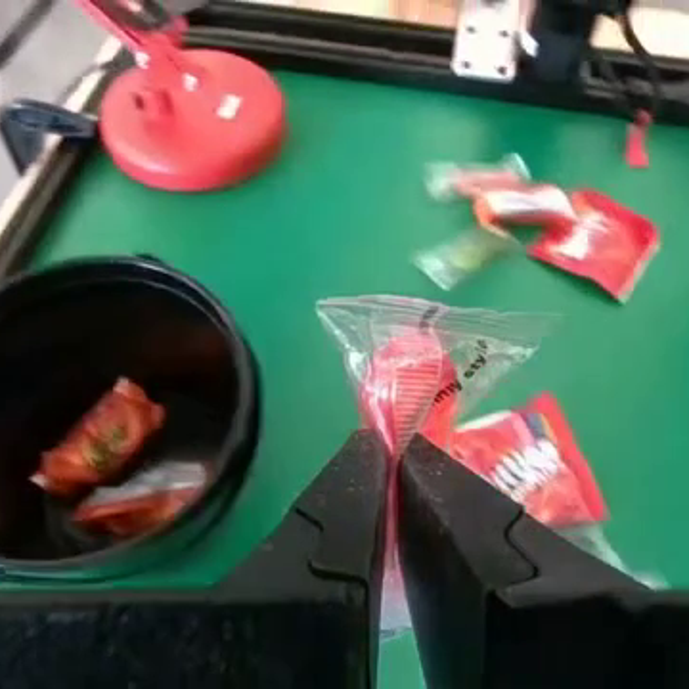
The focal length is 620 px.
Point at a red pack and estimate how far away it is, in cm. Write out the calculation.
Location: (601, 247)
Edges: (561, 222), (644, 267)
Apparent span = √((644 - 561)² + (267 - 222)²) = 94 px
Actual span ≈ 6.7 cm
Distance = focal length · actual span / apparent span = 620 · 6.7 / 94 = 44.2 cm
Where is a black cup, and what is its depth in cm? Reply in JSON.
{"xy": [94, 322], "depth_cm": 33.0}
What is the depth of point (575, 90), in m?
0.528
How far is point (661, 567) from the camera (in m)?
0.340
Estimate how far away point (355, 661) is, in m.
0.038
